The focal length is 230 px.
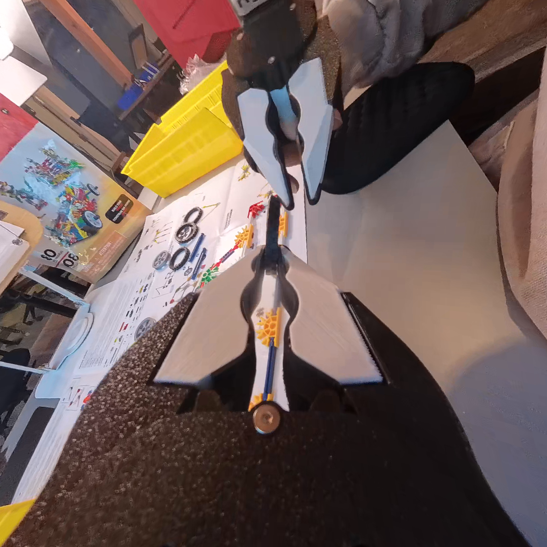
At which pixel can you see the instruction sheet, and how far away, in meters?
[127, 298], 0.423 meters

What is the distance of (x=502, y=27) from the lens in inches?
46.66

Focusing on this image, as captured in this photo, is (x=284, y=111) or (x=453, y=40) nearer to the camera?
(x=284, y=111)

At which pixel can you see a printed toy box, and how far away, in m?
(74, 213), 0.490 m

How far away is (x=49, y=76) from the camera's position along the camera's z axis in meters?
0.553

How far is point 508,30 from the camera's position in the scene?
114.8 cm

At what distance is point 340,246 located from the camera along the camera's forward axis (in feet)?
0.744

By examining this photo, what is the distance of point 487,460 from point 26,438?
23.65 inches

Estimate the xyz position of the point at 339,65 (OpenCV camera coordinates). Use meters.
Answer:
(0.044, -0.139, 0.153)

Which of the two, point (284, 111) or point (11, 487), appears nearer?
point (284, 111)

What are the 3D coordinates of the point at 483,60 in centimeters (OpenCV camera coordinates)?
(104.7, -106.1, 114.2)

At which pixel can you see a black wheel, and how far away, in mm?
[273, 228], 117 mm

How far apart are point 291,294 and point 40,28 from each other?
18.217 feet

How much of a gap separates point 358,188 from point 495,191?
111 millimetres

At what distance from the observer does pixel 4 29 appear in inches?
18.62

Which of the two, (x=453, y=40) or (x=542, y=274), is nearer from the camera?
(x=542, y=274)

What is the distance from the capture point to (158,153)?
1.564ft

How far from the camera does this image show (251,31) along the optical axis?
17.9 centimetres

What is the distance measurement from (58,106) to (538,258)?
545.4cm

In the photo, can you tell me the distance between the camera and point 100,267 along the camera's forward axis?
54.3 cm
